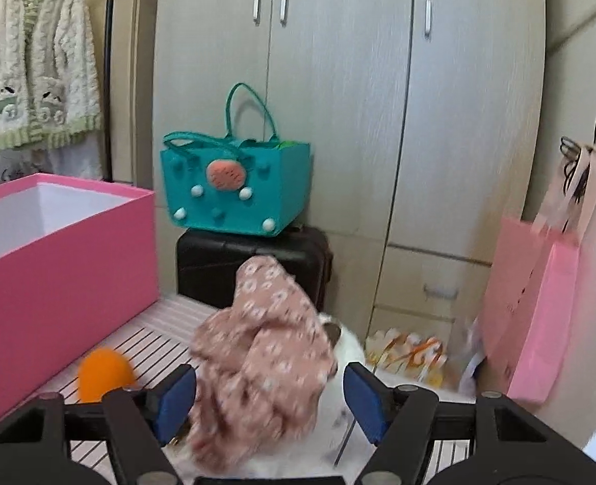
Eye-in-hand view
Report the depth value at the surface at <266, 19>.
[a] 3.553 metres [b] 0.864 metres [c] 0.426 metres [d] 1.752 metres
b
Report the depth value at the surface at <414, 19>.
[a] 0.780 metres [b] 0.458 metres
a
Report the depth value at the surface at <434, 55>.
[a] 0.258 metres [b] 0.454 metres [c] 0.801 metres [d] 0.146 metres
c
